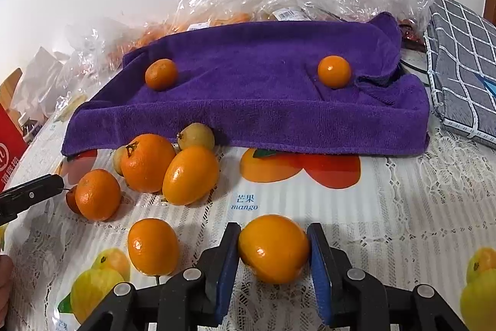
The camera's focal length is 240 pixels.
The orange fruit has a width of 3 cm.
